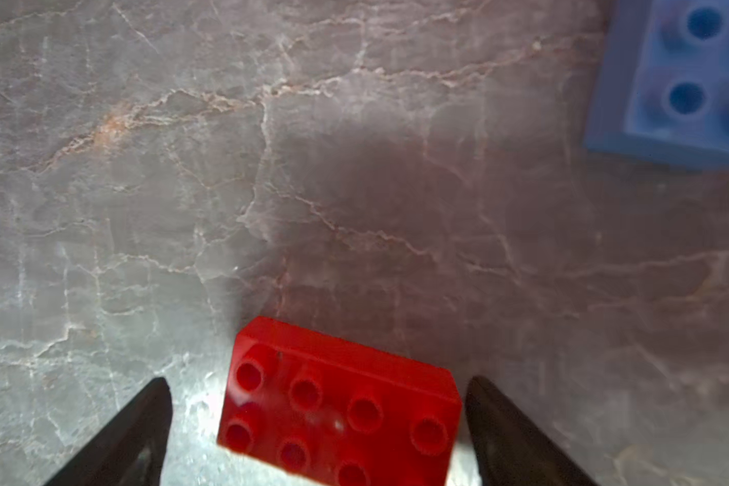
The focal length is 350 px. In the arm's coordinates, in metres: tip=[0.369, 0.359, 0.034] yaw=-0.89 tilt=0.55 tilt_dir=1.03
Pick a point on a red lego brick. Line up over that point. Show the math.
Red lego brick: pixel (349, 413)
Spot straight below the gripper: (321, 398)
Gap right in the picture: about 0.008 m
Gap up in the picture: about -0.003 m
Picture right, in the arm's axes = (cos(yaw), sin(yaw)) = (cos(-0.89), sin(-0.89)) = (0.629, -0.777)
Picture up, in the arm's axes = (-sin(yaw), cos(yaw)) = (0.777, 0.629)
Move = gap right * picture right + gap up * picture up = 0.008 * (0.629, -0.777) + (-0.003) * (0.777, 0.629) = (0.003, -0.008) m
Target = tip + move = (0.369, 0.359) + (0.003, -0.008) = (0.372, 0.351) m
Distance to move = sqrt(0.003^2 + (-0.008)^2) = 0.009 m
Lined up before moving (within 0.02 m)? 0.009 < 0.02, so yes
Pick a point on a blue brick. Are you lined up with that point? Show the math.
Blue brick: pixel (709, 41)
Spot straight below the gripper: (321, 398)
Gap right in the picture: about 0.090 m
Gap up in the picture: about 0.084 m
Picture right, in the arm's axes = (cos(yaw), sin(yaw)) = (cos(-0.89), sin(-0.89)) = (0.629, -0.777)
Picture up, in the arm's axes = (-sin(yaw), cos(yaw)) = (0.777, 0.629)
Move = gap right * picture right + gap up * picture up = 0.090 * (0.629, -0.777) + 0.084 * (0.777, 0.629) = (0.122, -0.017) m
Target = tip + move = (0.369, 0.359) + (0.122, -0.017) = (0.491, 0.342) m
Distance to move = sqrt(0.122^2 + (-0.017)^2) = 0.123 m
Lined up (within 0.02 m)? 0.123 >= 0.02, so no
